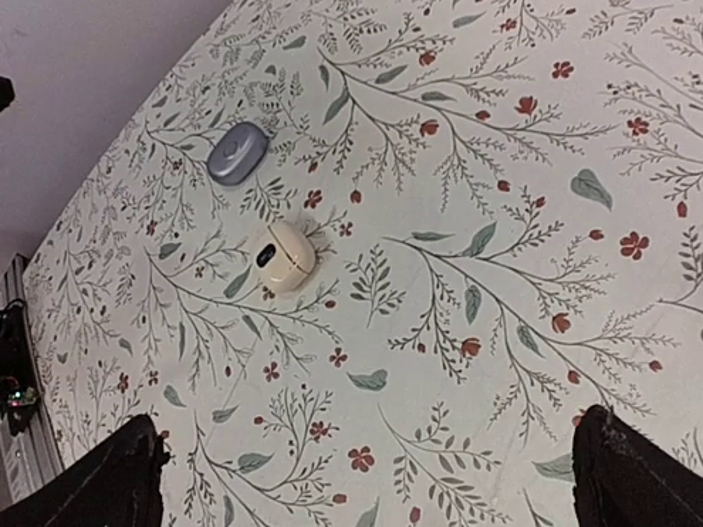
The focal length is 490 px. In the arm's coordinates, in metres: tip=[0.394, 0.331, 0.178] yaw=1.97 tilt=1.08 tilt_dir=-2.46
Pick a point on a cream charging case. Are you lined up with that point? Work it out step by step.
Cream charging case: pixel (284, 254)
Spot straight below the gripper: (519, 451)
Gap right in the image: about -0.140 m
Gap up in the image: about 0.142 m
Image right, in the arm's axes = (cos(yaw), sin(yaw)) = (cos(1.97), sin(1.97)) = (-0.389, 0.921)
Image up, in the arm's axes = (-sin(yaw), cos(yaw)) = (-0.921, -0.389)
Move = gap right * image right + gap up * image up = -0.140 * (-0.389, 0.921) + 0.142 * (-0.921, -0.389) = (-0.076, -0.184) m
Goal = tip + move = (0.394, 0.331) + (-0.076, -0.184) = (0.318, 0.147) m
Distance to move = sqrt((-0.076)^2 + (-0.184)^2) = 0.199 m
Lined up (within 0.02 m)? 0.199 >= 0.02, so no
